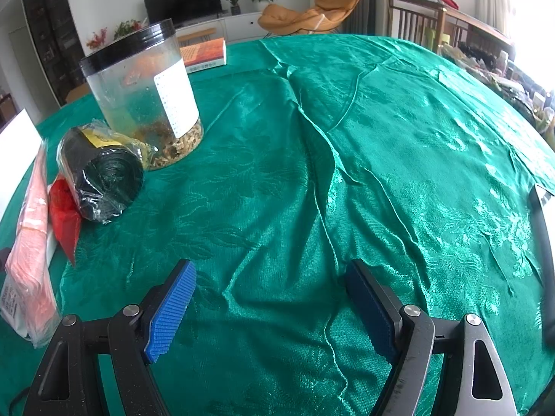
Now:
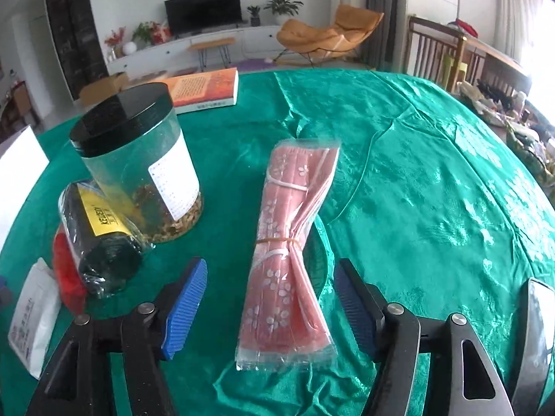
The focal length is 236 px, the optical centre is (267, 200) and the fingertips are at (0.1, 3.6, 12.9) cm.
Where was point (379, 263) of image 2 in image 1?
[384, 159]
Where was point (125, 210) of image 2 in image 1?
[128, 133]
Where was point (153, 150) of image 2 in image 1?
[158, 62]
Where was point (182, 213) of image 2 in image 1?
[183, 132]
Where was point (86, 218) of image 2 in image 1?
[86, 139]
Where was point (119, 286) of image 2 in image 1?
[117, 210]
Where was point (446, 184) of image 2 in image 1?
[435, 107]
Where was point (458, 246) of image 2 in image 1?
[458, 151]
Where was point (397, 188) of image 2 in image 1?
[388, 108]
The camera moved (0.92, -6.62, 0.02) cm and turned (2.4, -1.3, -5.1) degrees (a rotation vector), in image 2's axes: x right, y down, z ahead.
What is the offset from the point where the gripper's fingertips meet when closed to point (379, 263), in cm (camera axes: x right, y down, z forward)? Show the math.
Match in image 1: (384, 159)
Lens distortion: too large to triangulate
Estimated depth ≈ 16.5 cm
Right of the camera ≈ 8.7 cm
Down from the camera ≈ 5.0 cm
Offset = (right, down, depth) − fingertips = (8.7, 5.0, 16.5) − (0.1, 3.6, 12.9) = (8.6, 1.4, 3.6) cm
Between the fingers? no
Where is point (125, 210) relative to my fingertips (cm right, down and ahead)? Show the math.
Match in image 1: (128, 133)
Lens distortion: too large to triangulate
Estimated depth ≈ 15.9 cm
Right of the camera ≈ -11.0 cm
Down from the camera ≈ 0.8 cm
Offset = (right, down, depth) − fingertips = (-11.0, 0.8, 15.9) − (0.1, 3.6, 12.9) = (-11.1, -2.8, 3.0) cm
Between the fingers? no
